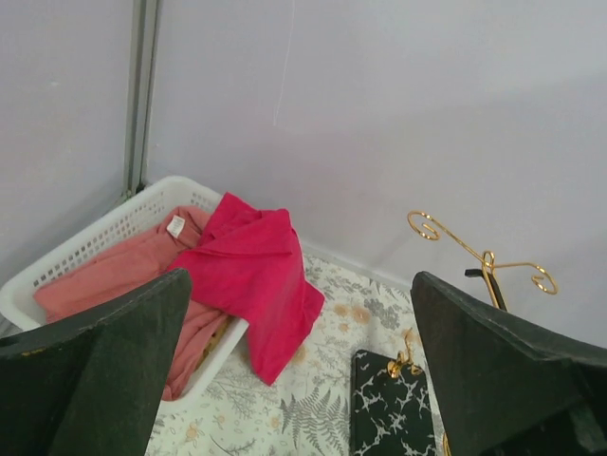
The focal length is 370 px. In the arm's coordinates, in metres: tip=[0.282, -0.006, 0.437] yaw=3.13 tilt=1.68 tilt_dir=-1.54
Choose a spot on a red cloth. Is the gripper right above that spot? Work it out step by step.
Red cloth: pixel (245, 265)
Where the gripper would land: below the image
Error right in the image ≈ 0.033 m
Error up in the image ≈ 0.285 m
Image right, in the arm's axes = (cos(yaw), sin(yaw)) = (cos(3.13), sin(3.13)) = (-1.000, 0.012)
Image up, in the arm's axes = (-sin(yaw), cos(yaw)) = (-0.012, -1.000)
Move = error right × image right + error up × image up = 0.033 × (-1.000, 0.012) + 0.285 × (-0.012, -1.000) = (-0.036, -0.285) m
New position = tip + move = (0.282, -0.006) + (-0.036, -0.285) = (0.246, -0.291) m
Length of the move = √((-0.036)² + (-0.285)²) = 0.287 m
Lined up (within 0.02 m)? 0.287 ≥ 0.02, so no
